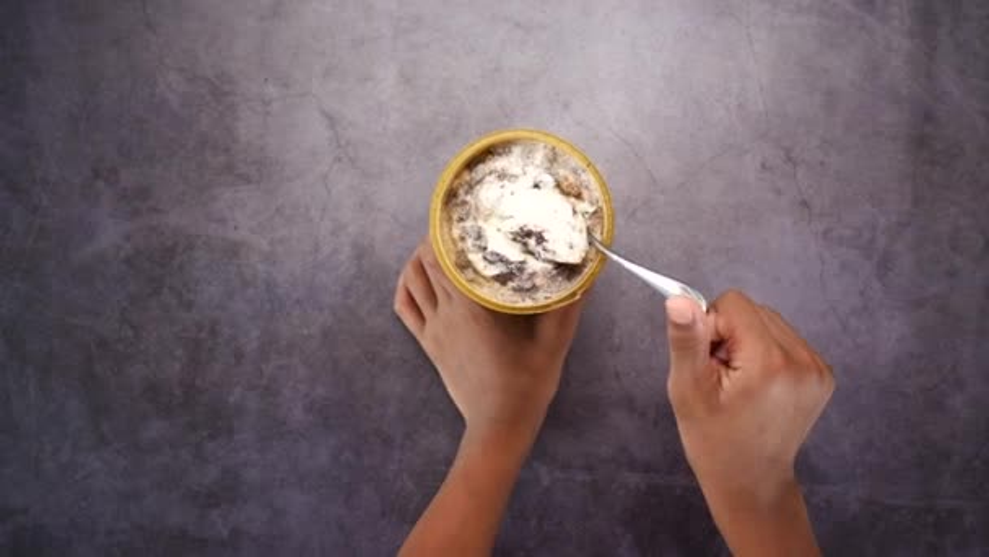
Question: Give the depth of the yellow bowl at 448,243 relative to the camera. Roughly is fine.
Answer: roughly 49cm

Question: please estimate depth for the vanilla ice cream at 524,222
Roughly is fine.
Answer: roughly 46cm

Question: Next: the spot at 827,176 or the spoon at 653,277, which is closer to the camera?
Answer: the spoon at 653,277

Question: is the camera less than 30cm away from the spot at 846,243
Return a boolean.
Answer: false

